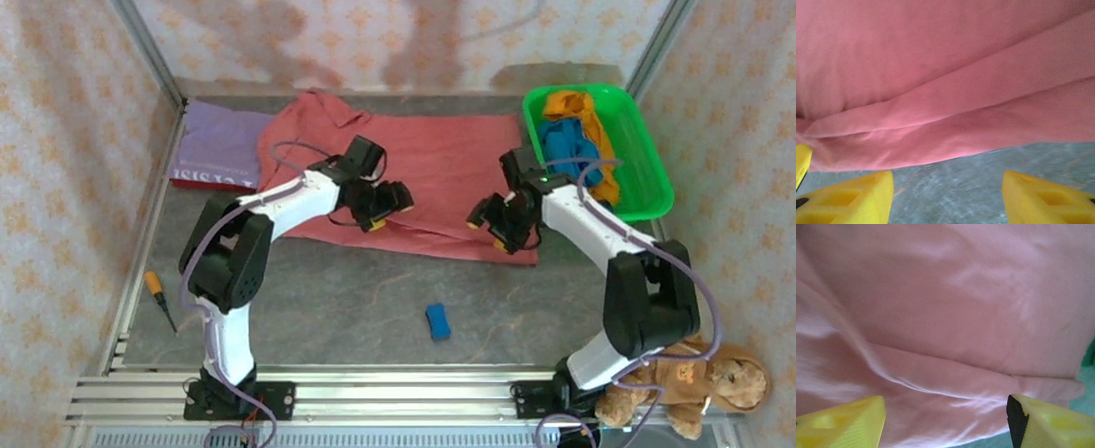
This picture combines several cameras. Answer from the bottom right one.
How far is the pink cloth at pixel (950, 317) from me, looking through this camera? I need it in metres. 0.136 m, roughly.
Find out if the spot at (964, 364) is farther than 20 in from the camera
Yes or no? No
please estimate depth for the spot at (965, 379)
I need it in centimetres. Maybe 16.6 cm.
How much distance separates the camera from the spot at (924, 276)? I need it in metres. Approximately 0.116 m.
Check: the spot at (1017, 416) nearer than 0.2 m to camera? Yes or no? Yes
